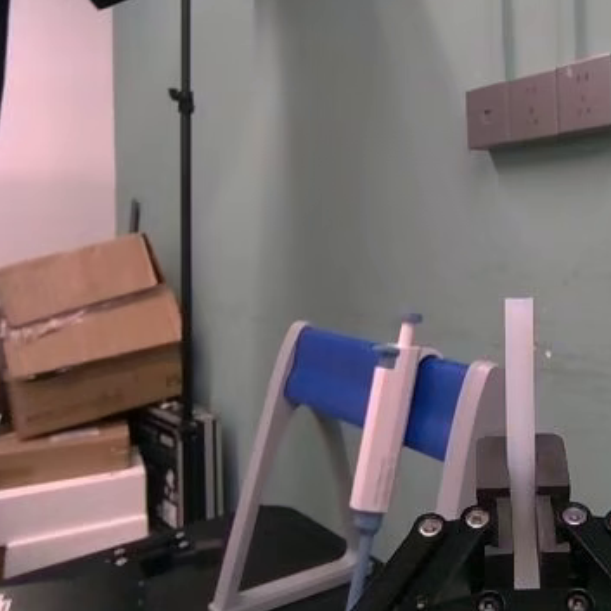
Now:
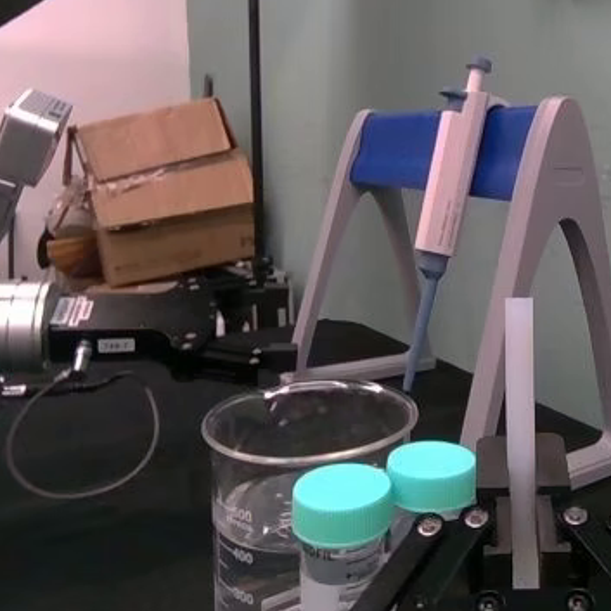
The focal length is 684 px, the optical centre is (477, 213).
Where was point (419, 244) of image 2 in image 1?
[355, 500]
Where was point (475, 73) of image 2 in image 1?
[406, 327]
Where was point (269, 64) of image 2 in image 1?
[199, 199]
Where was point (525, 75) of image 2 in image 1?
[455, 245]
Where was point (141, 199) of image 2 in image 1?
[58, 344]
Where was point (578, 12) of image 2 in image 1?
[505, 190]
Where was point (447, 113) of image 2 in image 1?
[380, 369]
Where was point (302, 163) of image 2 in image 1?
[232, 302]
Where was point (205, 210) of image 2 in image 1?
[128, 351]
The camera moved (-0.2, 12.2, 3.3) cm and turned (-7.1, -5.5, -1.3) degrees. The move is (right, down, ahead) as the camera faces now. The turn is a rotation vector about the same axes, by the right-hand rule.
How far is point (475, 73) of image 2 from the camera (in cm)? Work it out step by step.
Match in image 1: (406, 327)
Lens distortion: small
Without the rotation = (406, 327) rotated by (7.1, 5.5, 1.3) degrees = (471, 240)
Shift in y = 240 - 73 = 167 px
Pixels from centre = 240 - 213 = 27 px
Depth = (focal length * move down - pixels from centre * move ahead) / shift = (684 * 12.2 - 27 * 3.3) / 167 = (8344.8 - 89.1) / 167 = 8255.7 / 167 = 49.4 cm
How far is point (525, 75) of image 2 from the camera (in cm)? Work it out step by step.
Match in image 1: (455, 245)
Lens distortion: small
Without the rotation = (455, 245) rotated by (7.1, 5.5, 1.3) degrees = (521, 160)
Shift in y = 160 - 75 = 85 px
Pixels from centre = 160 - 213 = -53 px
Depth = (focal length * move down - pixels from centre * move ahead) / shift = (684 * 12.2 - (-53) * 3.3) / 85 = (8344.8 - (-174.9)) / 85 = 8519.7 / 85 = 100.2 cm
